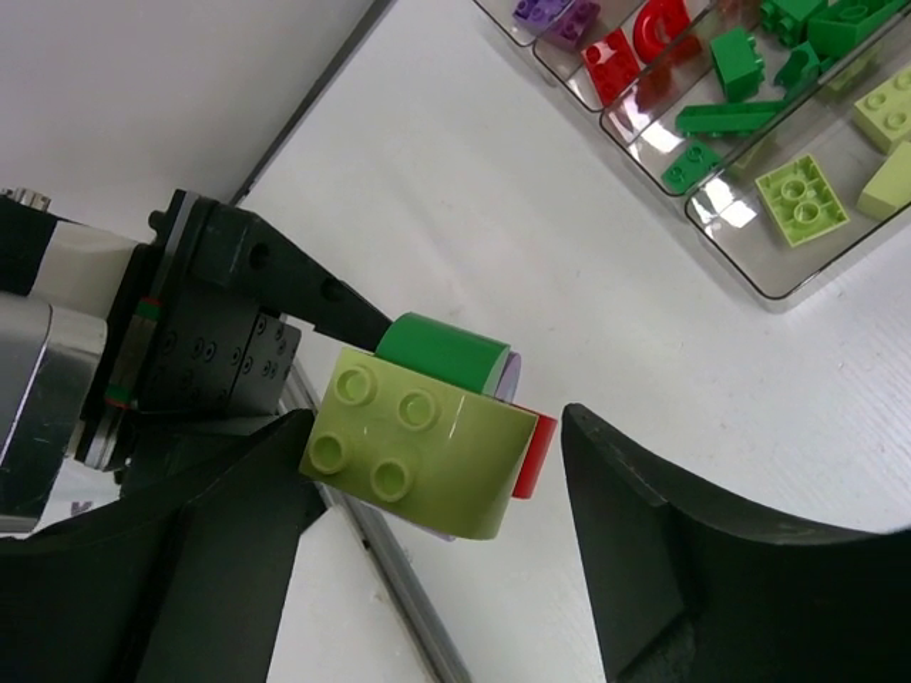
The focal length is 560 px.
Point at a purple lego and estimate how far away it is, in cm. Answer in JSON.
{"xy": [577, 20], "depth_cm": 40.8}
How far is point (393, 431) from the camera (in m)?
0.132
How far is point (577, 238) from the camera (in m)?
0.416
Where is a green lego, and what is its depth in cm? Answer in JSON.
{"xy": [419, 447], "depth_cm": 13.1}
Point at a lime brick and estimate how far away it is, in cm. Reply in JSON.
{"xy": [880, 113], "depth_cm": 30.9}
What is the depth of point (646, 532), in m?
0.081
